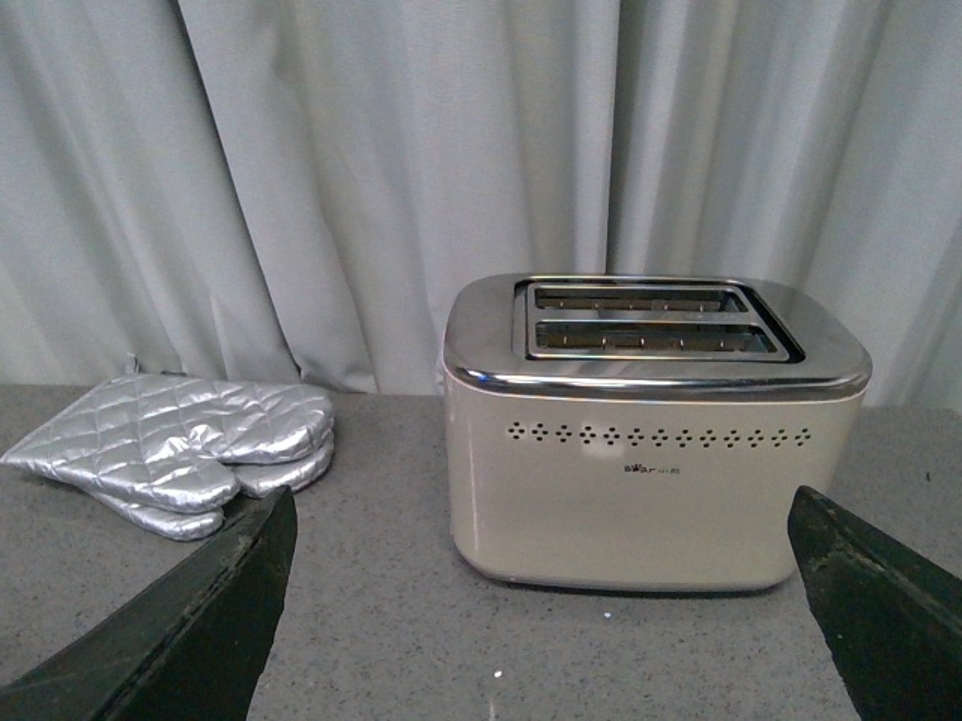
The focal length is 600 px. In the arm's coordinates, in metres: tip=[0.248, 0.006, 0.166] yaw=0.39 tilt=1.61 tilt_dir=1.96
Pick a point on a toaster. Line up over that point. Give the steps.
Toaster: at (639, 424)
Where the gripper would land: below the picture
Error right in the picture ≈ 0.075 m
Error up in the picture ≈ 0.200 m
Picture right, in the arm's axes = (cos(yaw), sin(yaw)) = (cos(0.39), sin(0.39)) = (0.925, 0.380)
Picture up, in the arm's axes = (-sin(yaw), cos(yaw)) = (-0.380, 0.925)
Move = error right × picture right + error up × picture up = 0.075 × (0.925, 0.380) + 0.200 × (-0.380, 0.925) = (-0.007, 0.214) m
Goal = tip + move = (0.248, 0.006) + (-0.007, 0.214) = (0.241, 0.220) m
Distance to move = √((-0.007)² + 0.214²) = 0.214 m
Lined up before the move (within 0.02 m)? 0.214 ≥ 0.02, so no
